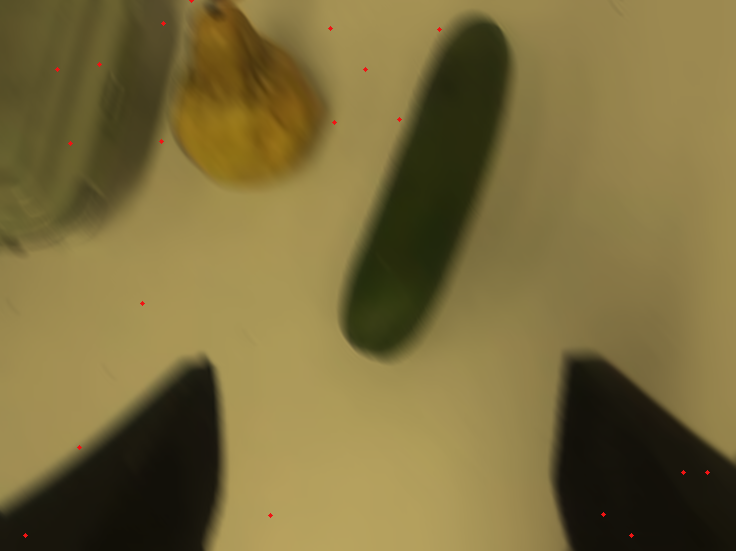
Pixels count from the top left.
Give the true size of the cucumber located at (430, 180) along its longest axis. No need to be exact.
175 mm
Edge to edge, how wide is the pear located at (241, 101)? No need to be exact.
66 mm
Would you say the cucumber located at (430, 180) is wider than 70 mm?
no
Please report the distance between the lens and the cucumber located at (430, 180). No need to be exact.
343 mm
